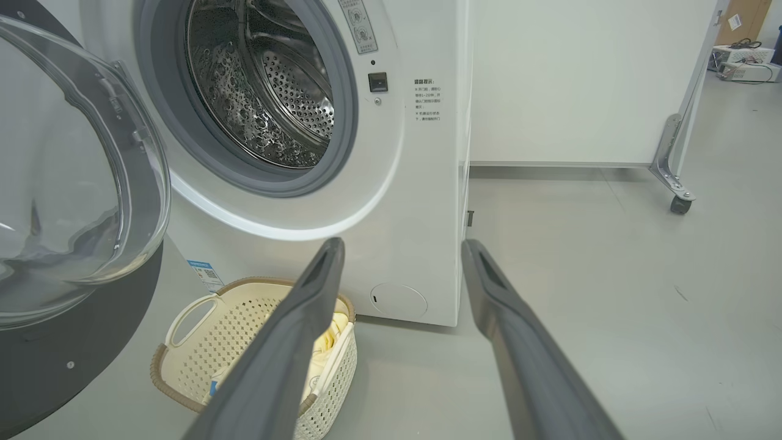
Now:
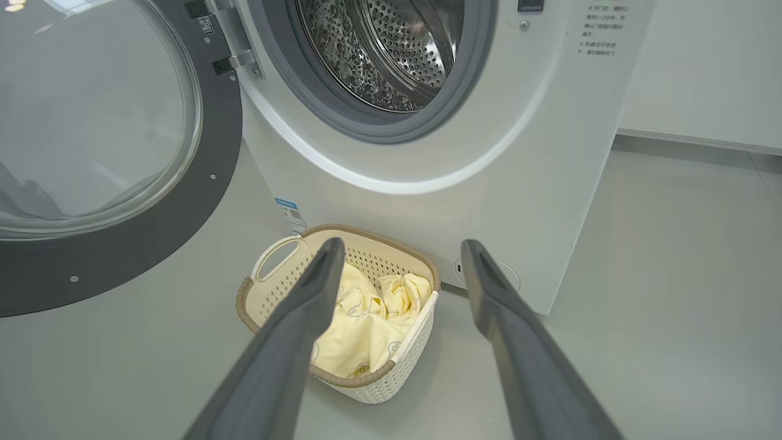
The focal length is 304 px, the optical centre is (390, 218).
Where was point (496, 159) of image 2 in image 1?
[381, 202]
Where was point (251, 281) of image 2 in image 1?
[165, 348]
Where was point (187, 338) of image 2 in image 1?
[100, 425]
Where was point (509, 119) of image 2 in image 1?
[383, 170]
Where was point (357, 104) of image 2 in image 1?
[261, 165]
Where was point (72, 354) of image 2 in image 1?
out of view
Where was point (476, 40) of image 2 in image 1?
[345, 113]
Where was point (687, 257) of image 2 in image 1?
[561, 258]
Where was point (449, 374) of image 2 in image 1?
[377, 401]
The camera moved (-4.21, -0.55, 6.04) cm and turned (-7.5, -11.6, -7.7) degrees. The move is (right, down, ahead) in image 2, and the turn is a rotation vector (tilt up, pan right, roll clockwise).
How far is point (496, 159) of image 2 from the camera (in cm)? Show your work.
Same point in image 1: (381, 202)
Lens distortion: small
Corrected for the turn = (381, 202) rotated by (7.5, 11.6, 7.7) degrees = (448, 164)
Parallax in x = 448 - 496 = -48 px
Pixels from centre = 448 - 390 = 58 px
Depth = (focal length × move right - pixels from centre × move ahead) / parallax = (304 × (-4.21) - 58 × 6.04) / (-48) = (-1279.84 - 350.32) / (-48) = -1630.16 / (-48) = 34.0 cm
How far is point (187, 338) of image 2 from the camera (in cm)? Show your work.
Same point in image 1: (100, 425)
Lens distortion: too large to triangulate
Depth by eye ≈ 55.8 cm
